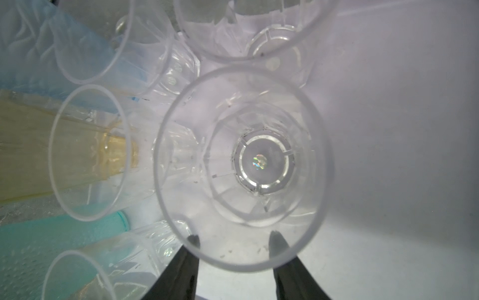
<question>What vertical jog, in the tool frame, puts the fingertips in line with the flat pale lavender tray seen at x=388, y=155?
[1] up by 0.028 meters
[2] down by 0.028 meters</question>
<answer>1</answer>
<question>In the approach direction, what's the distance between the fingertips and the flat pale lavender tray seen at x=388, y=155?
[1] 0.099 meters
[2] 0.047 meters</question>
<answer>2</answer>
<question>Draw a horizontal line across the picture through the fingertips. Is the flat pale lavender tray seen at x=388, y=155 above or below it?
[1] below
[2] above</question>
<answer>2</answer>
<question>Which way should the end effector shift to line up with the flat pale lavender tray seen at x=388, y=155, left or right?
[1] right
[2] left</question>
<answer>1</answer>
